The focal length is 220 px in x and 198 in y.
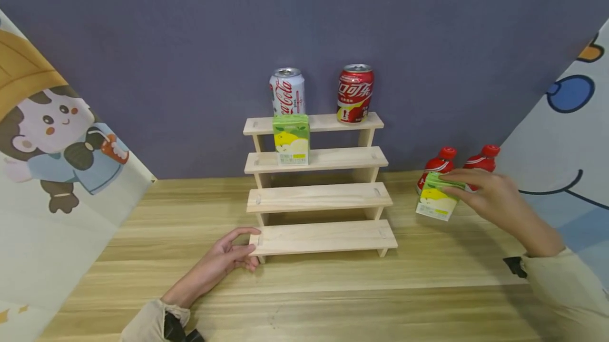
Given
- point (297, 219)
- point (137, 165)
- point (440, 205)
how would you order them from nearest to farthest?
1. point (440, 205)
2. point (297, 219)
3. point (137, 165)

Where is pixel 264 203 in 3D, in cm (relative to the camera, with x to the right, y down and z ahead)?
(-7.7, 7.2, 45.1)

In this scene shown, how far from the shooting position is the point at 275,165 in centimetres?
46.4

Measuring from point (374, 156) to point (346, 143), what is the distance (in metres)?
0.116

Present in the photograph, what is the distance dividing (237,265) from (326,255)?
0.186 m

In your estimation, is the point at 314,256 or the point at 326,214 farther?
the point at 326,214

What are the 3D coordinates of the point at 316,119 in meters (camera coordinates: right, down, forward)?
(0.033, -0.130, 0.500)

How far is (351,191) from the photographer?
0.476 m

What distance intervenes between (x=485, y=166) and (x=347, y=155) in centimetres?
33.6

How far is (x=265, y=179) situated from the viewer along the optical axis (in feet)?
2.170

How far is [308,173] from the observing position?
0.644 meters

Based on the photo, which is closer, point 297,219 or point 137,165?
point 297,219

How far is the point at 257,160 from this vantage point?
1.560 ft

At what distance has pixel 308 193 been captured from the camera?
1.547 ft

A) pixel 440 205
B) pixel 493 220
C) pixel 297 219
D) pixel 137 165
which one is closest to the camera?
pixel 493 220

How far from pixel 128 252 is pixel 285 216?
35.4 centimetres

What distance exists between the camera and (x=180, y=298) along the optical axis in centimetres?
36.6

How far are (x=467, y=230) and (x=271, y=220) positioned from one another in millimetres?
451

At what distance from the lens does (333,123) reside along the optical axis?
480 mm

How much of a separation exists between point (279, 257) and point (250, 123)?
1.065ft

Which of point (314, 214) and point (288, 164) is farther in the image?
point (314, 214)

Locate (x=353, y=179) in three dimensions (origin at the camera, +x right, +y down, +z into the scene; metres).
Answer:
(0.147, 0.026, 0.641)

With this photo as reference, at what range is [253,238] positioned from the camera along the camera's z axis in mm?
455
